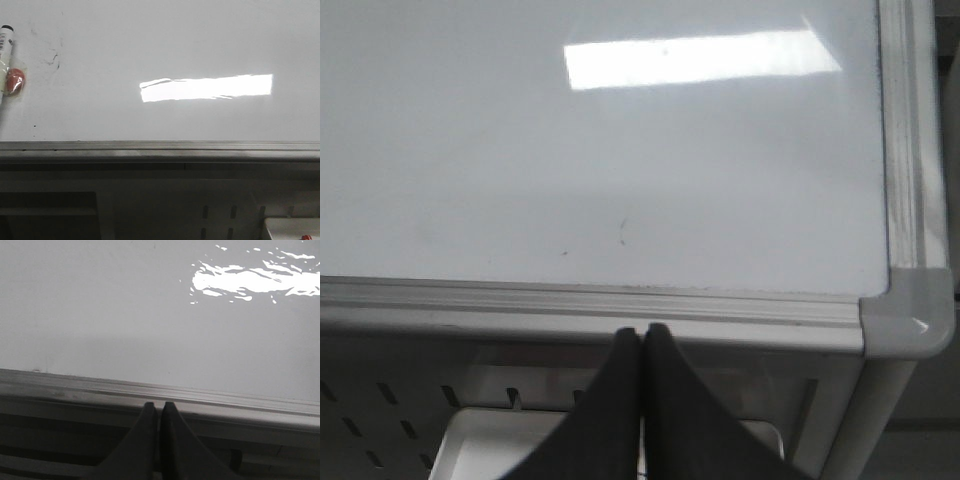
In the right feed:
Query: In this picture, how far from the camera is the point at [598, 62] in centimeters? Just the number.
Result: 19.9
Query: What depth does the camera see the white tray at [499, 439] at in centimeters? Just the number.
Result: 31.5
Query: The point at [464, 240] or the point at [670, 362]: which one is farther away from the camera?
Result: point at [464, 240]
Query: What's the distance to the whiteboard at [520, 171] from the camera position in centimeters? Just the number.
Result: 19.4
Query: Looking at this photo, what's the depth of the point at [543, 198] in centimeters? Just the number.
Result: 19.1
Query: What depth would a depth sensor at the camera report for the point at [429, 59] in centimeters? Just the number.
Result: 20.3
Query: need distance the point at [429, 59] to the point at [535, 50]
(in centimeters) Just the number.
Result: 4.4
